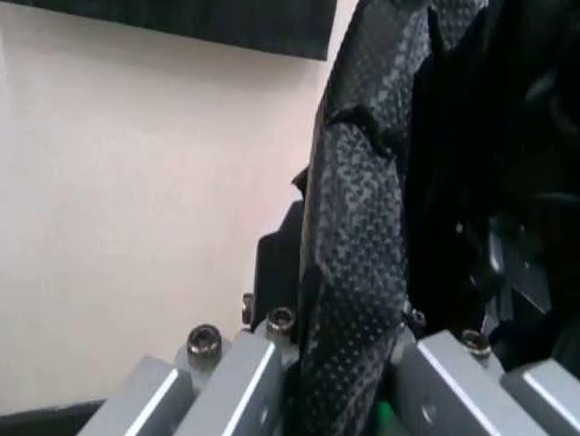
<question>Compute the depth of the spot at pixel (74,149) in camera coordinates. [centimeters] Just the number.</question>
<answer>35.9</answer>
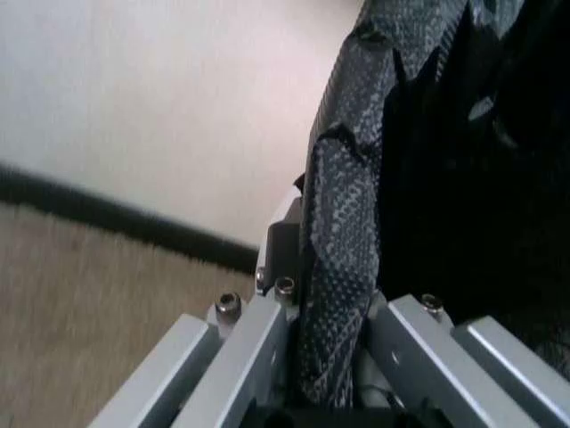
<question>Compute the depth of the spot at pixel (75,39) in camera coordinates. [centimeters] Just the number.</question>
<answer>31.5</answer>
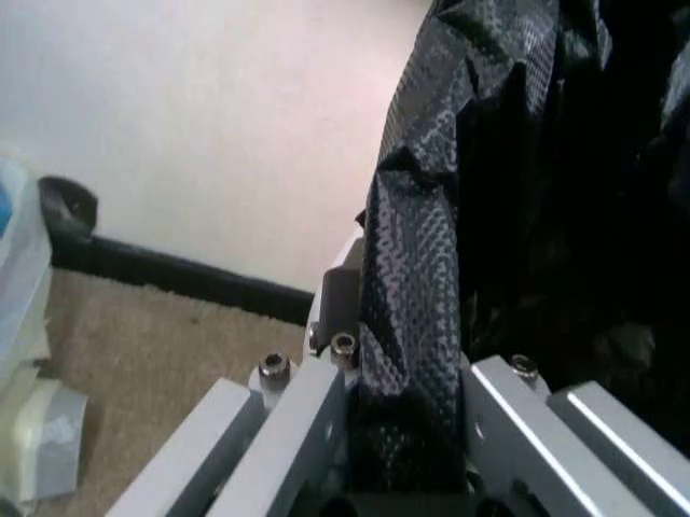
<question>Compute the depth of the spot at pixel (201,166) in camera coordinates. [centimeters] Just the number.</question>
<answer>41.1</answer>
